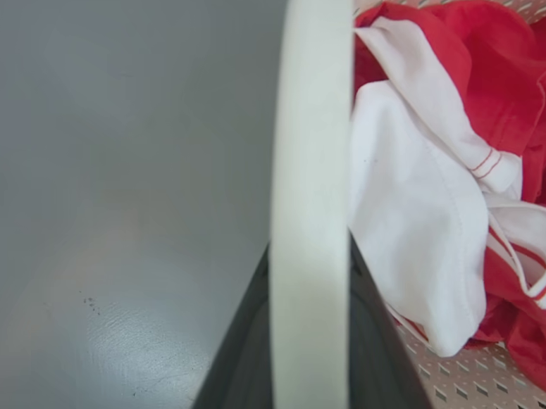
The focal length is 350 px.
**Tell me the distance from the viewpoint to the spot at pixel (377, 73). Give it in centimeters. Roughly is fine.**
around 14 cm

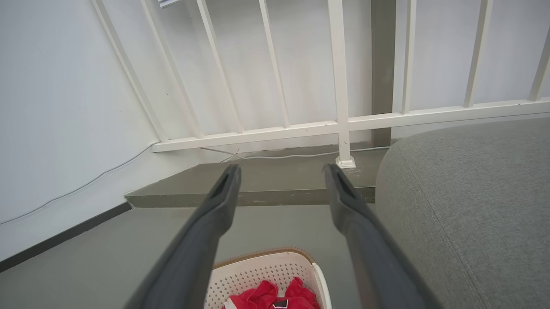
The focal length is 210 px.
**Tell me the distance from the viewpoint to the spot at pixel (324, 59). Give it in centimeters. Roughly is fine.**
around 88 cm

